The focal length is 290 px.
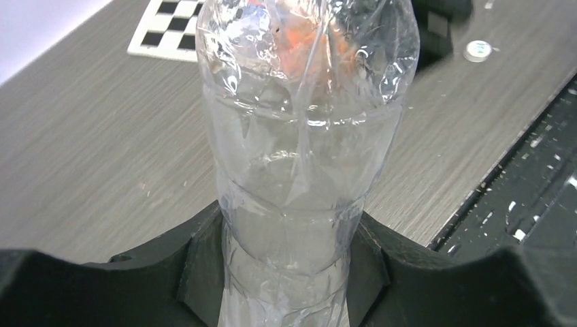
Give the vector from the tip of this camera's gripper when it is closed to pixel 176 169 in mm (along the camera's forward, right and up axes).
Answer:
(278, -160, 10)

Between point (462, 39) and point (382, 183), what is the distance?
26.0cm

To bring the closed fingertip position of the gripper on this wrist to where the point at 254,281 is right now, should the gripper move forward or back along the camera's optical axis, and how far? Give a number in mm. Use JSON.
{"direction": "back", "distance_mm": 59}

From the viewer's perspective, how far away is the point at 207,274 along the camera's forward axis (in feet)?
0.321

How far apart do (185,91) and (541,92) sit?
20.32 inches

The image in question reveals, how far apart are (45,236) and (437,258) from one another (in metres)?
0.526

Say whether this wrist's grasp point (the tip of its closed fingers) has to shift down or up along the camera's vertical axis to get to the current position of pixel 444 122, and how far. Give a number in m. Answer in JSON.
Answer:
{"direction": "up", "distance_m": 0.075}

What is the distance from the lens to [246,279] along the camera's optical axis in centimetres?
9.1

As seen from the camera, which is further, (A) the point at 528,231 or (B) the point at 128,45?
(B) the point at 128,45

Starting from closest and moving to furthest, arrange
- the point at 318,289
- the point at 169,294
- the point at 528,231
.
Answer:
the point at 169,294
the point at 318,289
the point at 528,231

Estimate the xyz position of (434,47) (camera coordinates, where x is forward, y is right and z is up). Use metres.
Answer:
(0.197, 0.099, 0.079)

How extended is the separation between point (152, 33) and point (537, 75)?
2.014 ft

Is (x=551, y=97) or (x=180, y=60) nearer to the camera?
(x=551, y=97)

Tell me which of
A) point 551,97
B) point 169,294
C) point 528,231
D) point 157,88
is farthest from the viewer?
point 157,88

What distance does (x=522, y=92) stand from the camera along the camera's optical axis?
0.398 metres

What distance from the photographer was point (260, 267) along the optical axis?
8.9 cm

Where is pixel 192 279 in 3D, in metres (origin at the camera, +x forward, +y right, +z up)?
(0.083, -0.027, -0.033)

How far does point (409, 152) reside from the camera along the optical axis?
39.0 centimetres

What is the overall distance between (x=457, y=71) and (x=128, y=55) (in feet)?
1.771

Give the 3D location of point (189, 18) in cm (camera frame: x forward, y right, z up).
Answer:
(52.4, -17.8, 26.1)

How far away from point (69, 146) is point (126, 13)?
0.275m

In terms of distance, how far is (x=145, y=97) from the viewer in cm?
47.9

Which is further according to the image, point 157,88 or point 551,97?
point 157,88

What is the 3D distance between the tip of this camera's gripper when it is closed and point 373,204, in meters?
0.253

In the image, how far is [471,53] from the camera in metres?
0.424

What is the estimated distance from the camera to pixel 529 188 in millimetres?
355

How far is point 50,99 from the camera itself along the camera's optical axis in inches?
19.91
